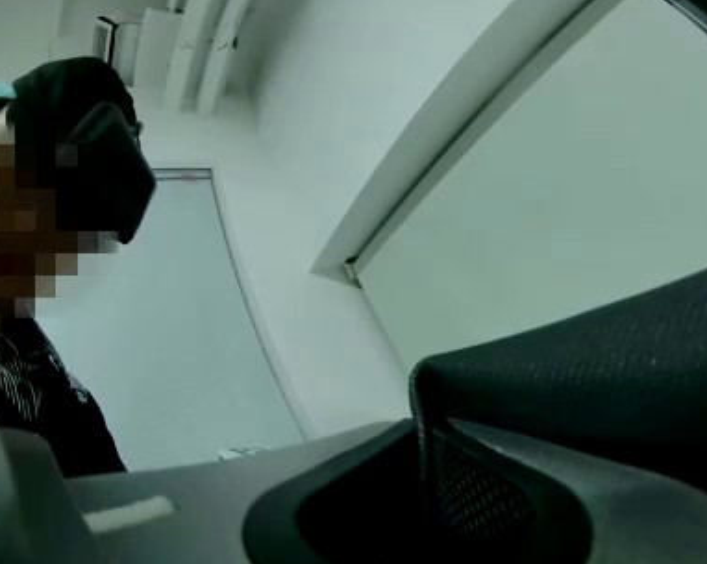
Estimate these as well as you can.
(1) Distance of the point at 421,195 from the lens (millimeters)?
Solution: 843mm
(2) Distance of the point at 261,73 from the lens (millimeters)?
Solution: 1333mm
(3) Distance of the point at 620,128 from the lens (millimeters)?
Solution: 372mm
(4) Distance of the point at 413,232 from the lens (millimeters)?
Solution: 883mm
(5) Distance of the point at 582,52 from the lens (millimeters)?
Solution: 394mm
